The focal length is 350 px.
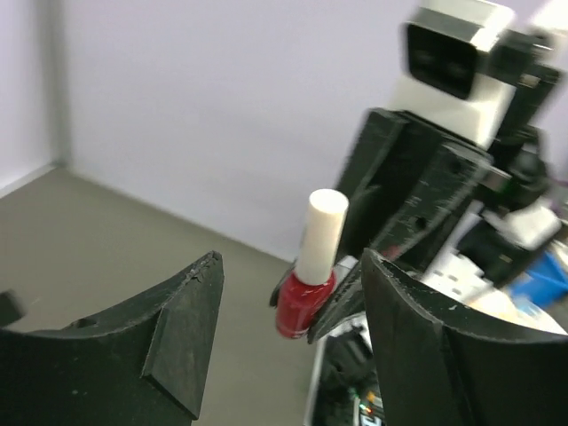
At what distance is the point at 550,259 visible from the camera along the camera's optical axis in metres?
0.983

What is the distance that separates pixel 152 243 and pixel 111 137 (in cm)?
27.4

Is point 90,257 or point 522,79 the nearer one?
point 522,79

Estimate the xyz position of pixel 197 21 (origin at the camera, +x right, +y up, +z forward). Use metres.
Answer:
(-0.165, 0.348, 0.624)

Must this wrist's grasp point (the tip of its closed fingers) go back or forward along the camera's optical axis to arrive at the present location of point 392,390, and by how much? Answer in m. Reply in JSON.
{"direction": "back", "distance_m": 0.048}

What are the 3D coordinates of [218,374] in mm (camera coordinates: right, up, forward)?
(-114, -263, 565)

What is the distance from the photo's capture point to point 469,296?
0.483 meters

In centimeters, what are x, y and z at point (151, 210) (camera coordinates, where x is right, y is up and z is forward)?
(-32.2, 0.6, 81.0)

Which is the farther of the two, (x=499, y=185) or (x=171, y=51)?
(x=171, y=51)

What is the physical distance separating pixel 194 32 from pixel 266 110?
0.191m

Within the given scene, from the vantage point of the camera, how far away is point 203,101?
699 millimetres

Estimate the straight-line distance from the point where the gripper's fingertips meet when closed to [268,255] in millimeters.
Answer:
677

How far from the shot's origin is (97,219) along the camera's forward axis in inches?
29.07

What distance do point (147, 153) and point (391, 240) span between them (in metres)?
0.737

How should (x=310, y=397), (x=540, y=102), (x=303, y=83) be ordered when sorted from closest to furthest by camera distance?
(x=540, y=102)
(x=310, y=397)
(x=303, y=83)

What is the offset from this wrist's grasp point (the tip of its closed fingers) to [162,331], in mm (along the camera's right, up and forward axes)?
(-31, -10, -65)

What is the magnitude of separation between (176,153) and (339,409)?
23.71 inches

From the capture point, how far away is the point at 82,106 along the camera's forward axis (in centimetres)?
76.9

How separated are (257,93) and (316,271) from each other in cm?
57.8

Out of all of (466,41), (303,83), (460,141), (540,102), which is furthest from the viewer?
(303,83)

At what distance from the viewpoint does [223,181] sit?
30.78 inches

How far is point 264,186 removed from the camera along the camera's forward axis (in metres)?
0.764

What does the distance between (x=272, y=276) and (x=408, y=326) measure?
0.696 meters

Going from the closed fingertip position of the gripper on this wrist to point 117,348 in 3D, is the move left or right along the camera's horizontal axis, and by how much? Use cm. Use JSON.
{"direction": "left", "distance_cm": 3.2}

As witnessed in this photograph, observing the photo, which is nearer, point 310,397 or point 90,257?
point 310,397

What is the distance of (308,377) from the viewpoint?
2.001 ft

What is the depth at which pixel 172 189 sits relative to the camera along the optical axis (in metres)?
0.824
